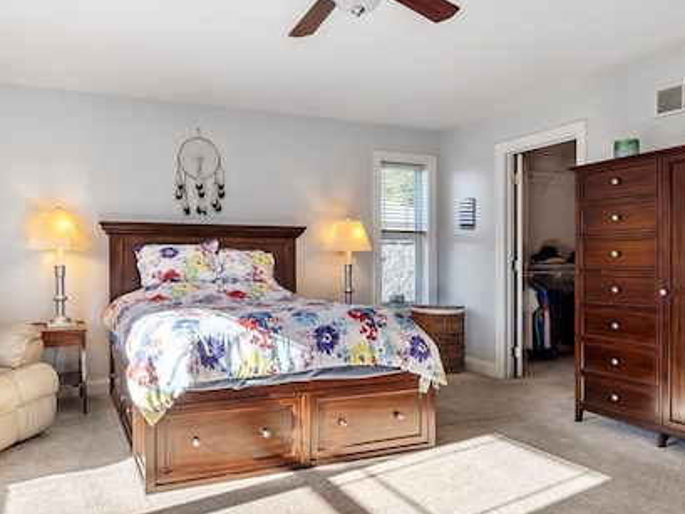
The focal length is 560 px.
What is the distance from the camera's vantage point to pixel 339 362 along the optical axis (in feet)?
9.44

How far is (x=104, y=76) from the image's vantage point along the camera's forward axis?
13.2 feet

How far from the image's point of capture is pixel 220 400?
2.67m

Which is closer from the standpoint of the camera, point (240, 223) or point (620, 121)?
point (620, 121)

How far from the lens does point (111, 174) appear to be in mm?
4478

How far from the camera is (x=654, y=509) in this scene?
8.04 ft

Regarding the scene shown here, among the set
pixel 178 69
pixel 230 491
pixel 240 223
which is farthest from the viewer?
pixel 240 223

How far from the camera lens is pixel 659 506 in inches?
97.9

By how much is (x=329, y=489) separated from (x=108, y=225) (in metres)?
2.81

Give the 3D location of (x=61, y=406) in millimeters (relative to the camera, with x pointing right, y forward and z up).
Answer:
(-2085, 4004, -1102)

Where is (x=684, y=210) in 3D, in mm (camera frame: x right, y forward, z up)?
(1836, 3180, 250)

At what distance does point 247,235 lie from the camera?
4.81 m

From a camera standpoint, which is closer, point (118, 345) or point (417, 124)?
point (118, 345)

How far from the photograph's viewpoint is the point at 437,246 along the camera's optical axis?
5.96m

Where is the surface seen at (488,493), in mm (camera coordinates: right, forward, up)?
(659, 2586, -1079)

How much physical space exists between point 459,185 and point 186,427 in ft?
12.9

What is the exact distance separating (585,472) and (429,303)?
123 inches

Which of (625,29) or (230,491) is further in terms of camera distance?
(625,29)

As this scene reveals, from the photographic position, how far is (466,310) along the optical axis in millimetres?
5594

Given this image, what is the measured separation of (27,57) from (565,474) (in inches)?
159

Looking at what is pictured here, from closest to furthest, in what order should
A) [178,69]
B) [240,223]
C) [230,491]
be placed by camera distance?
[230,491], [178,69], [240,223]

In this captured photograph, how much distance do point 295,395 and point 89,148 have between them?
2845 mm

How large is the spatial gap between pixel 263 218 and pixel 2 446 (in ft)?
9.17
